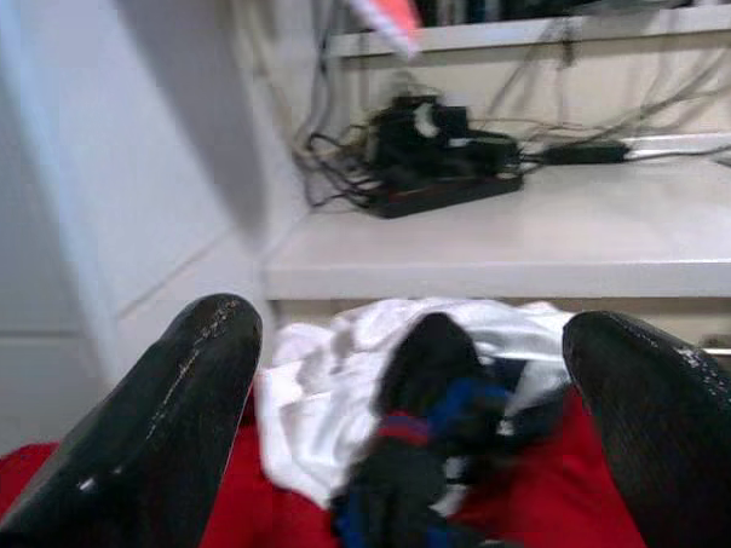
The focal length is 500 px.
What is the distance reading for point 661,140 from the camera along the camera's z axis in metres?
0.859

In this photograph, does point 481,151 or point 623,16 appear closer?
point 481,151

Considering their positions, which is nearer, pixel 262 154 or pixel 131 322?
pixel 131 322

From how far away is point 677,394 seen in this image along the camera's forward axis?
0.067m

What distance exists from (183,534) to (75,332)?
0.720 ft

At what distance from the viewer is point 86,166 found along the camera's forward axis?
0.238 meters

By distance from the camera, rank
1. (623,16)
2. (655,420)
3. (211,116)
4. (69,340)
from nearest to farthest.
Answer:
(655,420), (69,340), (211,116), (623,16)

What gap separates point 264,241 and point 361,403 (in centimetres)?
25.9

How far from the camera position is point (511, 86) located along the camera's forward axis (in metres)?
0.884

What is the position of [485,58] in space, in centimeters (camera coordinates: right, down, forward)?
(21.5, -38.4, 87.3)

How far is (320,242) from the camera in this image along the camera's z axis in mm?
548

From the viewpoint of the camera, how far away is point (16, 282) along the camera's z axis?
24.1 centimetres

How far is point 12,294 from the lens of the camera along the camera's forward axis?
244mm

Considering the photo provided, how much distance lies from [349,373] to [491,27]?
772 millimetres

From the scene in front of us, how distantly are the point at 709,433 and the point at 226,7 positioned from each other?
1.450ft

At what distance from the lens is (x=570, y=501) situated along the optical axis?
194 millimetres

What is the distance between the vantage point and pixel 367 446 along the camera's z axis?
253 millimetres

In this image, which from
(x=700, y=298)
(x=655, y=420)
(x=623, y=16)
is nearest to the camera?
(x=655, y=420)

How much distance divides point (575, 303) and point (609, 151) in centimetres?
51.0

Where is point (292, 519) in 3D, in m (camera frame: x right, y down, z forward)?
(-0.033, 0.109, 0.215)

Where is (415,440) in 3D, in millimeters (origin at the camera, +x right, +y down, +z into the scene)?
(25, 83, 240)

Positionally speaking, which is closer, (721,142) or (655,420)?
(655,420)

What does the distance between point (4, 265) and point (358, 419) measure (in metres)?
0.194
